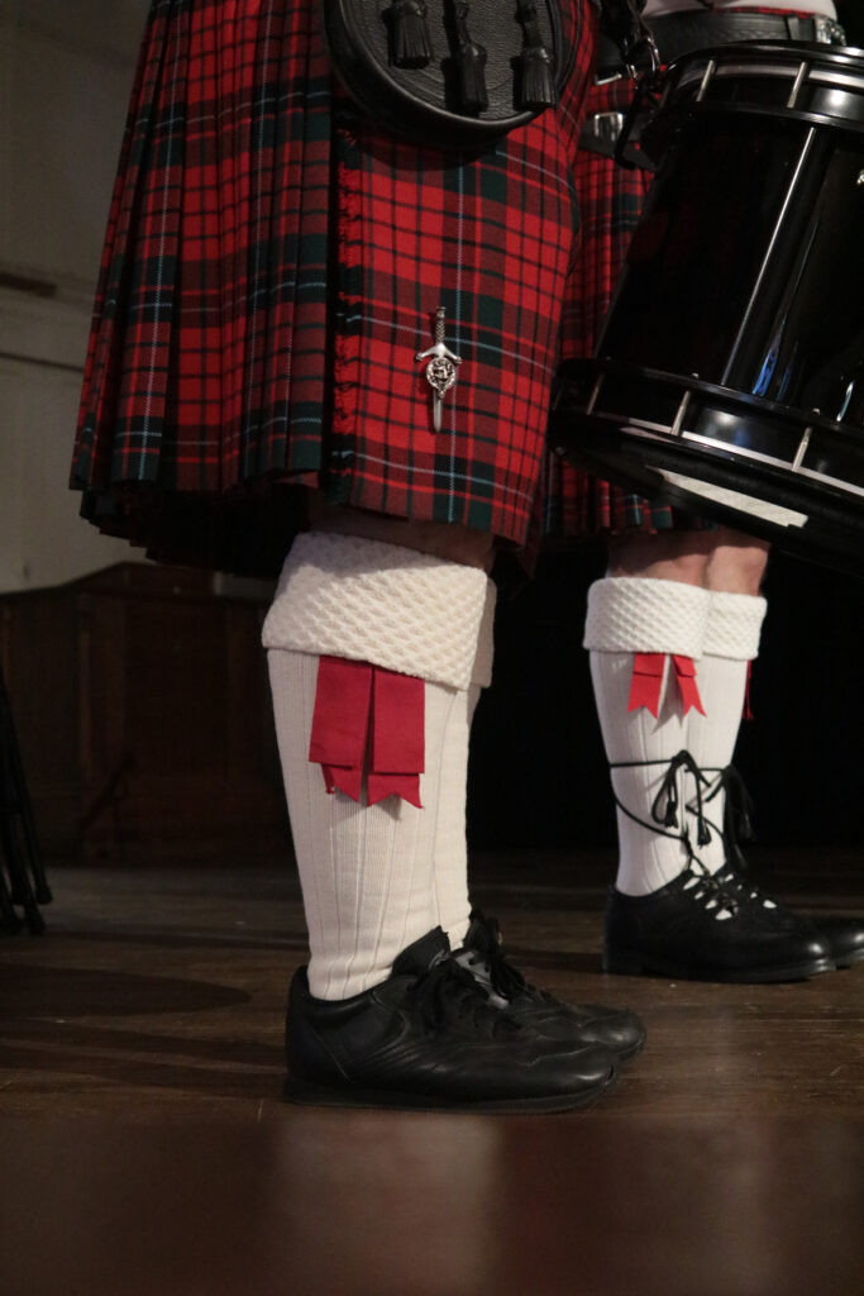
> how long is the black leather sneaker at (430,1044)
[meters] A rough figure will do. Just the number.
0.3
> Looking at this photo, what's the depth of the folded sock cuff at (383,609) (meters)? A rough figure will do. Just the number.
1.8
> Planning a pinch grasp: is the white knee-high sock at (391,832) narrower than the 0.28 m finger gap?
yep
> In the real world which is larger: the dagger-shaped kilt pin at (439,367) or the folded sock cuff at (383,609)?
folded sock cuff
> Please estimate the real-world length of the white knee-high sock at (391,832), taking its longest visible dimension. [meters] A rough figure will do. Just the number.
0.4
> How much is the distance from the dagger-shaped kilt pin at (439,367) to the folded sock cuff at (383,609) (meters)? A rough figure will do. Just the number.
0.2
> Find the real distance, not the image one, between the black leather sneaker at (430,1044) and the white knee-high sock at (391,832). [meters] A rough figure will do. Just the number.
0.2
